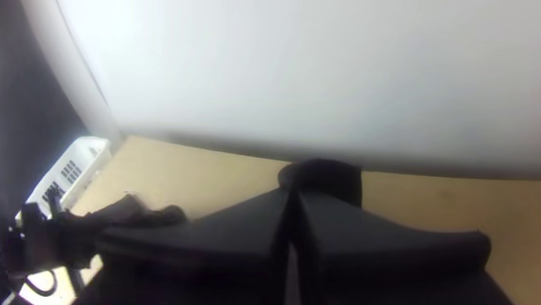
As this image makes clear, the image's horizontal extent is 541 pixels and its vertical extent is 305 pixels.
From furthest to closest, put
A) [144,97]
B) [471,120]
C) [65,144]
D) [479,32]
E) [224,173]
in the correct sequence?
[65,144]
[144,97]
[224,173]
[471,120]
[479,32]

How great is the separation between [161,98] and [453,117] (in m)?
0.81

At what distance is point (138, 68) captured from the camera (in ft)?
2.58

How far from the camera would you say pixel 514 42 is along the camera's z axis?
0.31 meters

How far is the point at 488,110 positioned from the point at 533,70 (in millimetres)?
129

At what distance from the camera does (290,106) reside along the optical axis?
2.093 ft

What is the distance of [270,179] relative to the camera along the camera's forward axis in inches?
22.81

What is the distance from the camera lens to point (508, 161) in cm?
47.6

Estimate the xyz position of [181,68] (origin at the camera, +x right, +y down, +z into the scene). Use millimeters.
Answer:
(-244, -220, 703)

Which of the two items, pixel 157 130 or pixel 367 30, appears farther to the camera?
pixel 157 130

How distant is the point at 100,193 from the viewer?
2.262 ft

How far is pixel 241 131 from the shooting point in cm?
78.3

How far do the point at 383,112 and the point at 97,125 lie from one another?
4.630 feet

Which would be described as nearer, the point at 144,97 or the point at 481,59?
the point at 481,59

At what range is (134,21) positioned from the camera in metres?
0.65

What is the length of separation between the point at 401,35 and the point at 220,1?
36.2 cm

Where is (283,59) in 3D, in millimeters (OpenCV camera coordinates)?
(24, -191, 552)

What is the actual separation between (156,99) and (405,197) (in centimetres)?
77.7

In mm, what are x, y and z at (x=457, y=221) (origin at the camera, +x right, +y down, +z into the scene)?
(310, 127, 387)

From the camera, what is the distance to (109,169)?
0.76 meters

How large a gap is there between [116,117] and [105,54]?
0.36 metres

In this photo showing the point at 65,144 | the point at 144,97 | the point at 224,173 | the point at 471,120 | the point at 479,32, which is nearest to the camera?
the point at 479,32
